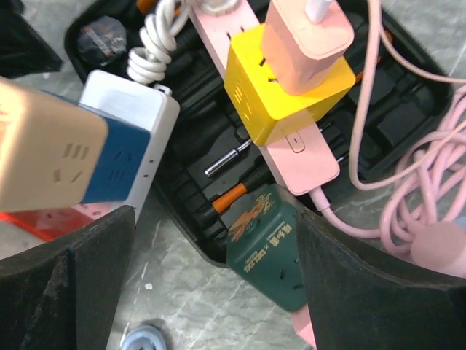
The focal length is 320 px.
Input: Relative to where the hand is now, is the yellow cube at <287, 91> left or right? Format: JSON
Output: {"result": "right"}
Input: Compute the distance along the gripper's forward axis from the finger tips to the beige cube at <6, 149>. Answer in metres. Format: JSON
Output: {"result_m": 0.012}
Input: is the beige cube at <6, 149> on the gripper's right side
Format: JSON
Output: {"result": false}
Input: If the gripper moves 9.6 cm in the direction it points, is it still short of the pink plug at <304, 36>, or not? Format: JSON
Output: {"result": false}
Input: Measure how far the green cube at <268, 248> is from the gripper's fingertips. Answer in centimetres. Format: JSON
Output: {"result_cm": 5.9}
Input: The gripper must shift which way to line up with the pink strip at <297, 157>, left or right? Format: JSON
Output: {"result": "right"}
